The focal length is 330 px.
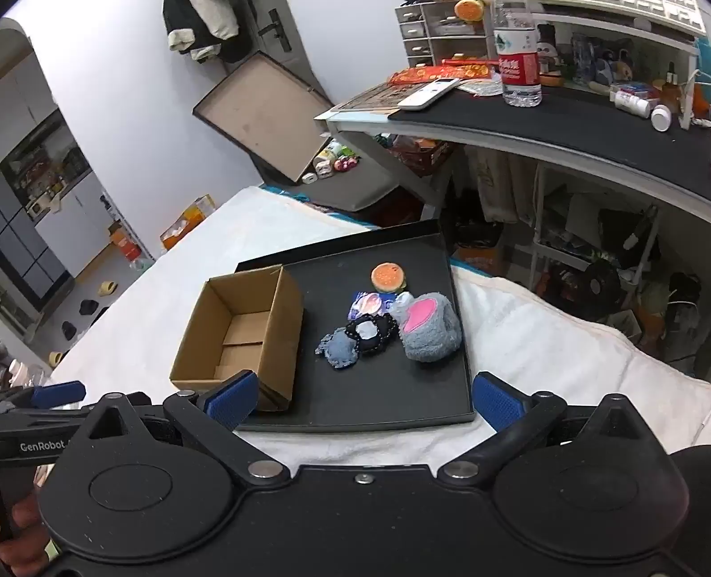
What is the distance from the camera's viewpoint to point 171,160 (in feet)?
5.037

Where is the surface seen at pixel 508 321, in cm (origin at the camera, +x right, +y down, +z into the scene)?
(20.8, 4.4, 41.8)

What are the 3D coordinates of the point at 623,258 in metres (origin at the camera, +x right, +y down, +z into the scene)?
(0.582, -0.068, 0.549)

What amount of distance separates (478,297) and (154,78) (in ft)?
6.062

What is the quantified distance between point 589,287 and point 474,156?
1.378 feet

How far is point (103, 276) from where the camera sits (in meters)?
2.073

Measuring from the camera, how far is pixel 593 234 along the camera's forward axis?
670 millimetres

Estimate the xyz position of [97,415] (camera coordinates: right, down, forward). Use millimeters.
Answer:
(-71, 34, 66)

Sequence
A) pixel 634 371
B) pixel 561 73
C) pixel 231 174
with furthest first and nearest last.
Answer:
1. pixel 231 174
2. pixel 561 73
3. pixel 634 371

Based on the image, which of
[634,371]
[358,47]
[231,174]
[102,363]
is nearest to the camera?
[634,371]

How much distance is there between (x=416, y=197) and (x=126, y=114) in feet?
5.101

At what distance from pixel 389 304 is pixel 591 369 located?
0.303m

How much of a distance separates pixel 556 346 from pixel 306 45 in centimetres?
128.7

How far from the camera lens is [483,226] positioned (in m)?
0.847

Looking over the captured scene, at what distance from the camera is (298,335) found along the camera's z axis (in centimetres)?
48.4

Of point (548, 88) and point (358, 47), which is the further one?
point (358, 47)

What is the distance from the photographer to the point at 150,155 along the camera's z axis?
1442 mm

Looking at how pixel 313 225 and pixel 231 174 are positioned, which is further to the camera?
pixel 231 174

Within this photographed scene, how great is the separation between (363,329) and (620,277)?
0.595 m

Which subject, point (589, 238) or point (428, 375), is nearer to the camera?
point (428, 375)

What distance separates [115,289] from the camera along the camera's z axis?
6.098ft

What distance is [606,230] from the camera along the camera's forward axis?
2.038ft

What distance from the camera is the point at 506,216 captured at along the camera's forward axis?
75.2 cm
